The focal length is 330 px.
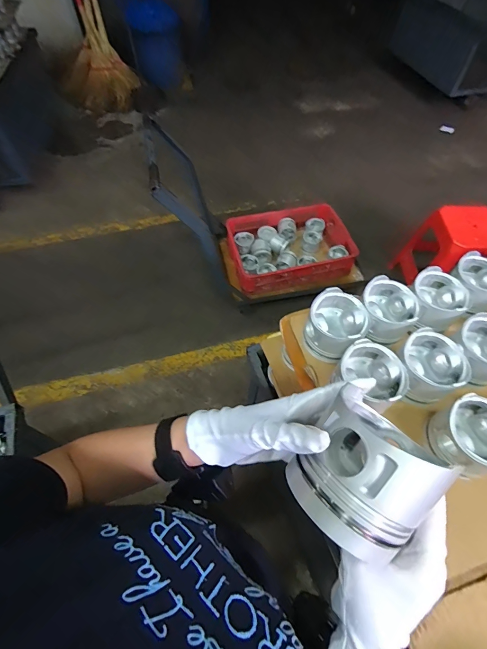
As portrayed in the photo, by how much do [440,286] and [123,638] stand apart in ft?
2.310

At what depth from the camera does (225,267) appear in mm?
1751

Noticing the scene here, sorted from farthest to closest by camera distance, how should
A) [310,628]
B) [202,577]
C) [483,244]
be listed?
[483,244]
[310,628]
[202,577]

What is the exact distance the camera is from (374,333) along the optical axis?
23.26 inches

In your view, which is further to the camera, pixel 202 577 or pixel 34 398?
pixel 34 398

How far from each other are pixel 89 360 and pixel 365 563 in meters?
1.809

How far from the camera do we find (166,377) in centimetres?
155.7

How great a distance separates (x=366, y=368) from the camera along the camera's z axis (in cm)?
55.9

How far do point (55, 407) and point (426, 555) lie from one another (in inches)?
63.24

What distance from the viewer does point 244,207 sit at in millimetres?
2242

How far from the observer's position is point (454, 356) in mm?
533

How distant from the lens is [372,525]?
0.818 ft

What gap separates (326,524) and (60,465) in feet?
0.918

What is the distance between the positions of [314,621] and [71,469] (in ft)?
0.937

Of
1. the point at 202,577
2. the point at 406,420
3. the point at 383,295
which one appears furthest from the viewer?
the point at 383,295

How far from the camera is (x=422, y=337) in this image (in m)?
0.573

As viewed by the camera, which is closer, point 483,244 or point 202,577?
point 202,577

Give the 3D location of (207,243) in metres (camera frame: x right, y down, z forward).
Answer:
(-0.194, -0.438, 1.764)

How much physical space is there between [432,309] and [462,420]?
0.196m

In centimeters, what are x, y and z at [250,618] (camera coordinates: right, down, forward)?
(0.5, 21.3, 23.6)

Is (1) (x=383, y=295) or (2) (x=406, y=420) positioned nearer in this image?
(2) (x=406, y=420)

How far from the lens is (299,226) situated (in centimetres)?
184.9

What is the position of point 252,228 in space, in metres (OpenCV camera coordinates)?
(0.049, -0.534, 1.811)
